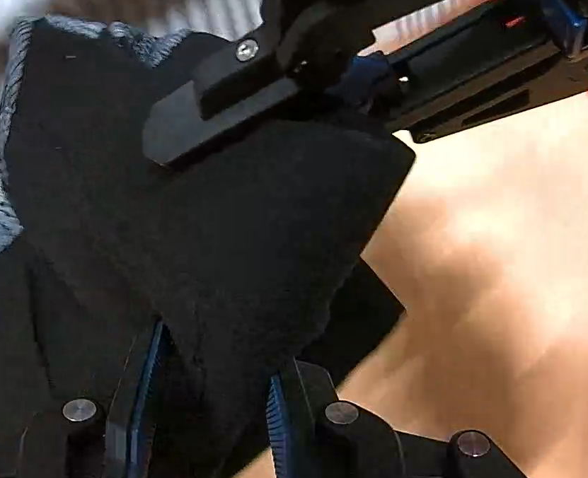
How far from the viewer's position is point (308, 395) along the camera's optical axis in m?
0.092

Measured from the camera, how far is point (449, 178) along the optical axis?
283mm

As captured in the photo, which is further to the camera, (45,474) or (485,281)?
(485,281)

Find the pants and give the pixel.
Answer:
(196, 222)

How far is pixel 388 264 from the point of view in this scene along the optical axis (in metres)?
0.257

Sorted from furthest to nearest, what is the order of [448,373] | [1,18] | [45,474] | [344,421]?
[448,373]
[1,18]
[344,421]
[45,474]

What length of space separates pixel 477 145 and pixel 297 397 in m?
0.266

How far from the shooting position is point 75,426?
69mm

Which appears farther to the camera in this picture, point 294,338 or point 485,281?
point 485,281

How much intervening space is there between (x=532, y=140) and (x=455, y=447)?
301 millimetres

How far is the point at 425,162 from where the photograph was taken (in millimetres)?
289

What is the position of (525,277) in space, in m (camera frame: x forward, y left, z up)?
(0.250, -0.149, -0.026)

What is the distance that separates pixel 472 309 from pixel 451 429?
70 millimetres

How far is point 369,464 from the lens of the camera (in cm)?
6.7

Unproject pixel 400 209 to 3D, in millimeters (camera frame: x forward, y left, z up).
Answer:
(273, -69, 18)

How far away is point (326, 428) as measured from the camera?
0.259ft

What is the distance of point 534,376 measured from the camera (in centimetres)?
22.4

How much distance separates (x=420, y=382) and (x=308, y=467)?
17.4cm
